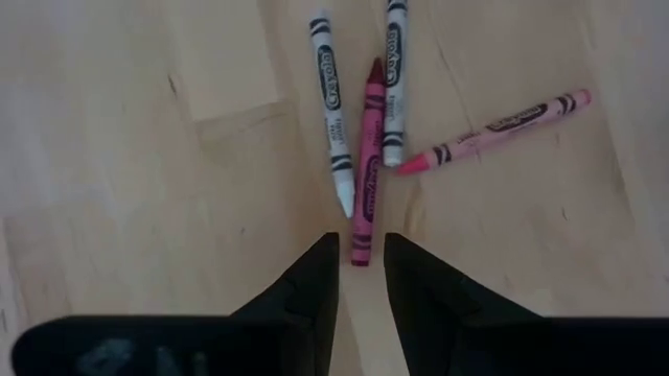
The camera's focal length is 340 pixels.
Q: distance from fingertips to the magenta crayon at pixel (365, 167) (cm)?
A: About 4.8 cm
